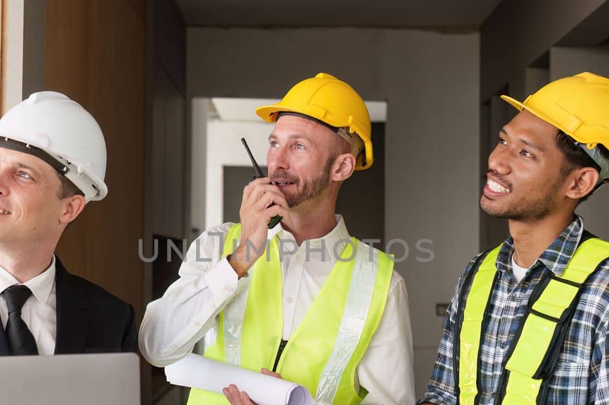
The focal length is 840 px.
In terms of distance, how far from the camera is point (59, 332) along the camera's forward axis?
151 cm

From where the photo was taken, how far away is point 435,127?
5.99 metres

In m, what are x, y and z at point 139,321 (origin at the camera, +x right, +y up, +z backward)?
(-0.79, -0.57, -3.98)

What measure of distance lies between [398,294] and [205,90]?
3.97 m

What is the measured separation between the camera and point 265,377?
1733 millimetres

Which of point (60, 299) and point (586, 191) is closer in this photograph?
point (60, 299)

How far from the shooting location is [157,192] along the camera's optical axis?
4526mm

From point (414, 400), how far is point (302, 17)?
4041mm

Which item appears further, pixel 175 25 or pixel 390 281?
pixel 175 25

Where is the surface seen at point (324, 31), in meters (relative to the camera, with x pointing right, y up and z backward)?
(0.14, 1.20, -5.98)

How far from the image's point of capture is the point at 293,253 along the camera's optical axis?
218 cm

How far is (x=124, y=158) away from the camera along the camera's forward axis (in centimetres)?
370

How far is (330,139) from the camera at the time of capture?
2.21 metres

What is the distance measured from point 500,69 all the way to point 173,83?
2.05 metres

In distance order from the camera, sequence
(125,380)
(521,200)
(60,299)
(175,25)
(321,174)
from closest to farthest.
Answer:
(125,380), (60,299), (521,200), (321,174), (175,25)

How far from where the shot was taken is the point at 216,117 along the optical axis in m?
9.86

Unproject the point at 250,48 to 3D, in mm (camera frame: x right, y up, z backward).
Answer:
(-375, 1070, -5906)

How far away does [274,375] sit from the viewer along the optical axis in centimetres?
179

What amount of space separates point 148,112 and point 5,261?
2776 mm

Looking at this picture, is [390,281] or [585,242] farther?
[390,281]

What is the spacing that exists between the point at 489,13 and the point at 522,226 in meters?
4.13

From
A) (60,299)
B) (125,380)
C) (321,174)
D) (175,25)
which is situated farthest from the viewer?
(175,25)

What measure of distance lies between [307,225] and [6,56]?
93 cm
